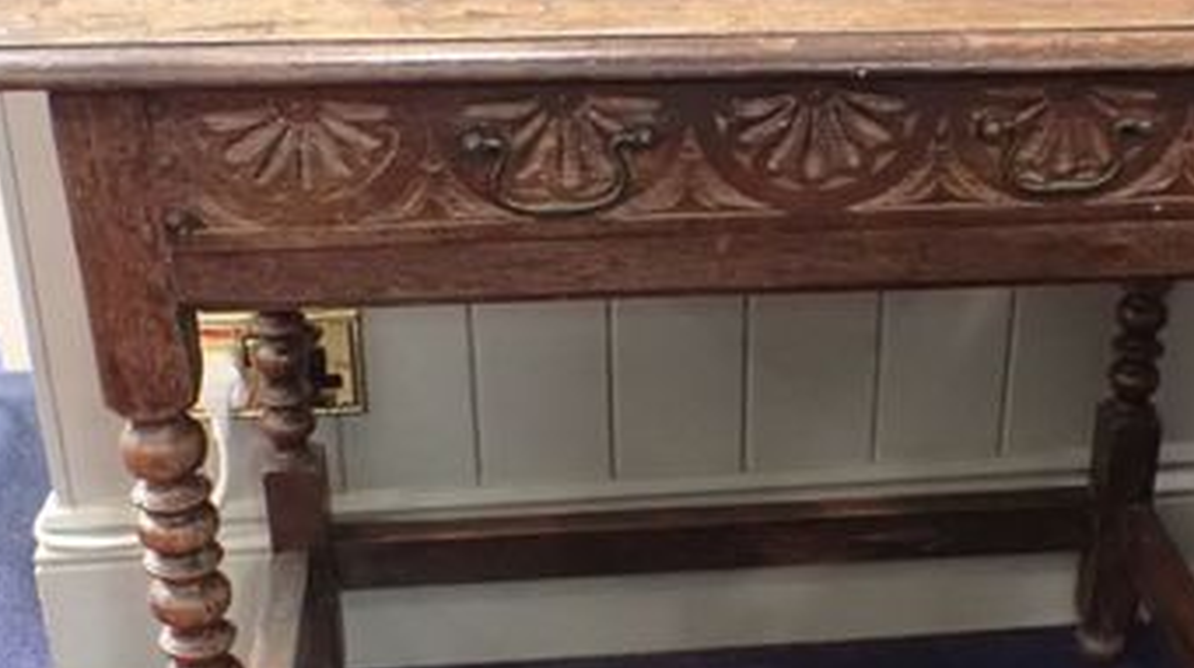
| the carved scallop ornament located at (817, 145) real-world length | 11 centimeters |
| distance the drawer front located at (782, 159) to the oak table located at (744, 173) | 2 centimeters |
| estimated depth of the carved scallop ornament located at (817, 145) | 142 centimeters |
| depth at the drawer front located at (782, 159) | 142 centimeters |
